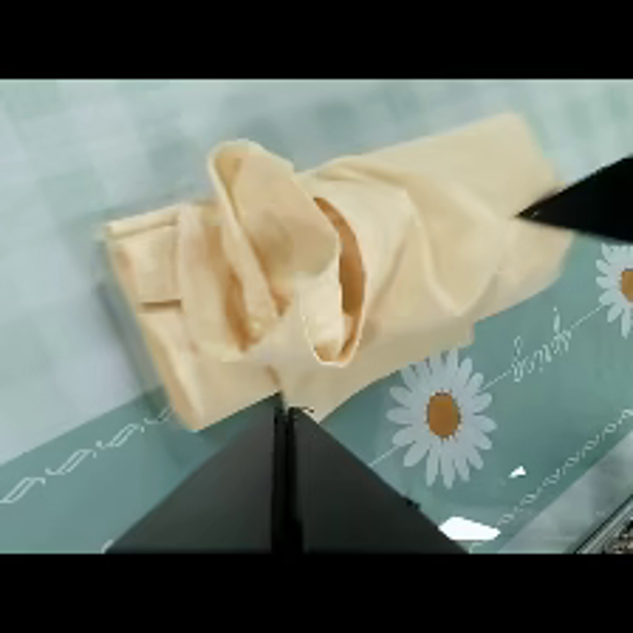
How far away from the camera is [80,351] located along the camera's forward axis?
43.7 centimetres

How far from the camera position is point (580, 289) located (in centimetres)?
68.8

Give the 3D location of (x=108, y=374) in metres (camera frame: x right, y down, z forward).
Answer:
(-0.122, 0.031, 0.444)

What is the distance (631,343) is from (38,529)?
606mm

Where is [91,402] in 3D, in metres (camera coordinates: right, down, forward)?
(-0.130, 0.048, 0.436)

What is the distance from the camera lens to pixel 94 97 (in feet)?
1.518

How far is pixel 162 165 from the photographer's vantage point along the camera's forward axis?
0.481m

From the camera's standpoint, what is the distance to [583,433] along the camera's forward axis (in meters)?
0.663

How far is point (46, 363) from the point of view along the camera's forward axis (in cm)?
42.6

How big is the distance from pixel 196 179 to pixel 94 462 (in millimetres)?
210

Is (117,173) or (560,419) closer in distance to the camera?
(117,173)

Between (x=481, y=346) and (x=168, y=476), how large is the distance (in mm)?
309

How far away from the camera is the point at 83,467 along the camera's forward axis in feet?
1.403

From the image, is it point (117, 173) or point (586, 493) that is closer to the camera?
point (117, 173)

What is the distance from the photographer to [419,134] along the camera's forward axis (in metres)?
0.606

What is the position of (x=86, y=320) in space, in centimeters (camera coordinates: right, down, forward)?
(-13.6, -0.4, 44.1)

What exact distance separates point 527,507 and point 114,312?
0.405m

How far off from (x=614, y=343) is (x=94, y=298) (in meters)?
0.531

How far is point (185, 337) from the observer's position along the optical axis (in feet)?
1.451

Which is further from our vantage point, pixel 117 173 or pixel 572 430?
pixel 572 430

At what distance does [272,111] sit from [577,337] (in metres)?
0.378
